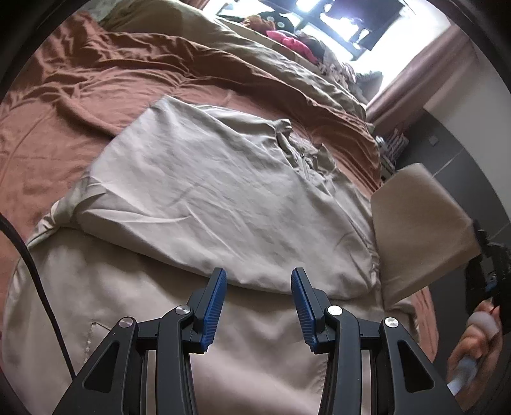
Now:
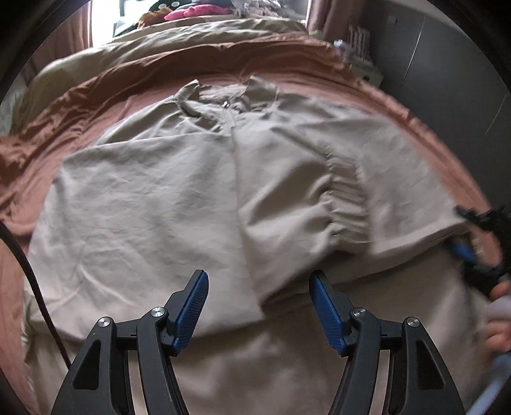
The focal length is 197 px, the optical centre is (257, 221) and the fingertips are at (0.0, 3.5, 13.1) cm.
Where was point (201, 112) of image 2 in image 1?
[291, 152]
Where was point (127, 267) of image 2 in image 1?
[235, 228]
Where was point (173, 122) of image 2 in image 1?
[269, 144]
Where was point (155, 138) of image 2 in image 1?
[260, 148]
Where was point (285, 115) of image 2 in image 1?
[335, 188]
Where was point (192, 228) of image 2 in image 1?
[287, 230]
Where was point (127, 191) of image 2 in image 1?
[237, 174]
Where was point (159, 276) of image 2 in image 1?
[260, 246]
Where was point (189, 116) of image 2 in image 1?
[280, 148]
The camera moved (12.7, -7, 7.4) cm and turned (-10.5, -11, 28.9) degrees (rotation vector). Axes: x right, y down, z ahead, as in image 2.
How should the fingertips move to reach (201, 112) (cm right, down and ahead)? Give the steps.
In image 1: (291, 152)
Lens distortion: too large to triangulate
Depth ≈ 25.9 cm
Right of the camera ≈ -8.6 cm
Down from the camera ≈ -16.7 cm
Offset = (right, down, depth) - fingertips = (-8.6, -16.7, 25.9) - (0.0, 3.5, 13.1) = (-8.6, -20.2, 12.8) cm
Between the fingers? no
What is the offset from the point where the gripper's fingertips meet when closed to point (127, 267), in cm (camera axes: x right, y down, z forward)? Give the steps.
In image 1: (235, 228)
Lens distortion: too large to triangulate
Depth ≈ 14.0 cm
Right of the camera ≈ -11.3 cm
Down from the camera ≈ 4.1 cm
Offset = (right, down, depth) - fingertips = (-11.3, 4.1, 14.0) - (0.0, 3.5, 13.1) = (-11.3, 0.6, 0.9) cm
Between the fingers? no
